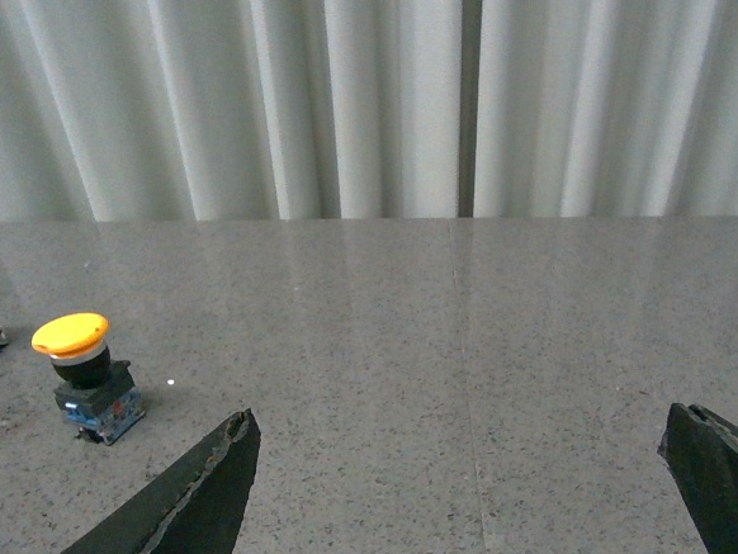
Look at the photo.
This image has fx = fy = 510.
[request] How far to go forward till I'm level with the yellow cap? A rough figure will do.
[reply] roughly 16 cm
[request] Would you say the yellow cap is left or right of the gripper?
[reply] left
